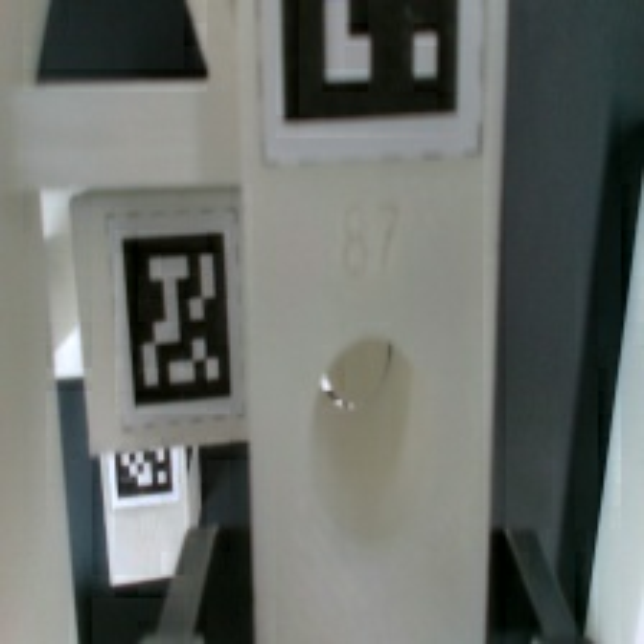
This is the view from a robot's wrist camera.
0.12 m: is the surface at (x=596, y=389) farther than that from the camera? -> yes
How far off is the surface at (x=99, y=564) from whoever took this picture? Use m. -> 0.204 m
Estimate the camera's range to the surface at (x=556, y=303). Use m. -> 0.204 m
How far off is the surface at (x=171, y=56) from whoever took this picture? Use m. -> 0.177 m
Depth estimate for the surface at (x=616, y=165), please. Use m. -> 0.197 m
